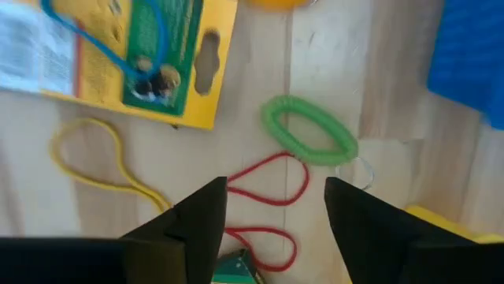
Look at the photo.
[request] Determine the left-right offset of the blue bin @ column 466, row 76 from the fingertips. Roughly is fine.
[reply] Right 9 centimeters.
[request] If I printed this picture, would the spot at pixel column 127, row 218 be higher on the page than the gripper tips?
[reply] No.
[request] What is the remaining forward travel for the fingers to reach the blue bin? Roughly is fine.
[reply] 2 centimeters.
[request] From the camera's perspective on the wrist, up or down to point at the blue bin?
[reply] Up.
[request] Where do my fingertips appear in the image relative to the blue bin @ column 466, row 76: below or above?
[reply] Below.
